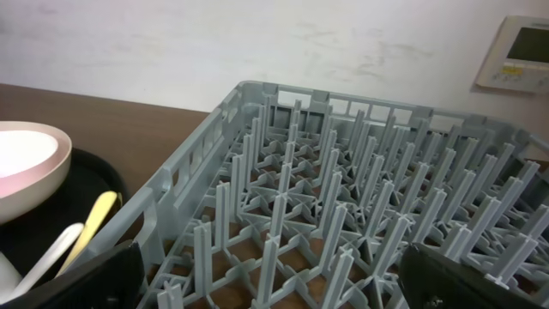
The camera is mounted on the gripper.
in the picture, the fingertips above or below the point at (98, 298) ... Above.
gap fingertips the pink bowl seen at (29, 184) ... 322 mm.
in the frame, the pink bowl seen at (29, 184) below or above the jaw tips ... Above.
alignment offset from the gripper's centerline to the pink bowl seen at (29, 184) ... Left 257 mm, down 80 mm.
